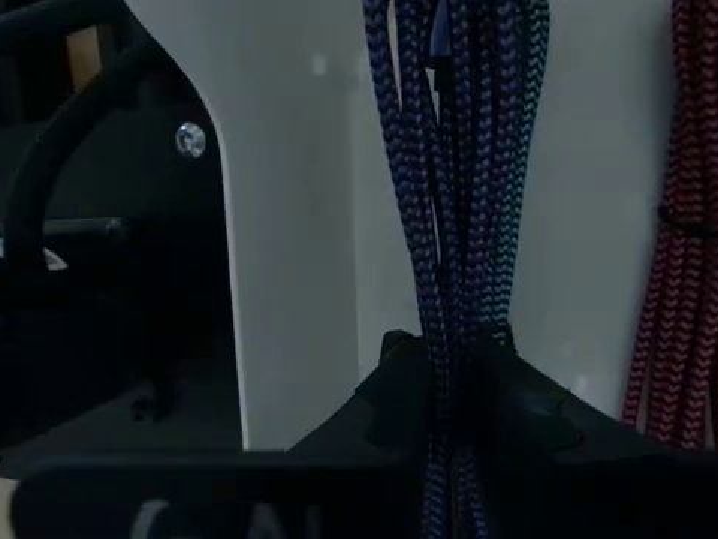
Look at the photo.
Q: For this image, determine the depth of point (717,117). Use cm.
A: 10.2
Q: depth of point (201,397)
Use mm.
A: 167
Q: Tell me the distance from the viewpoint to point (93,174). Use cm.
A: 16.3
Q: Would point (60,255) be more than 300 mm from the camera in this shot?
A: No
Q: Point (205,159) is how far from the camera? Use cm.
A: 14.8
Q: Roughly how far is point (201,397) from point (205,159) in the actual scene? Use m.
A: 0.078
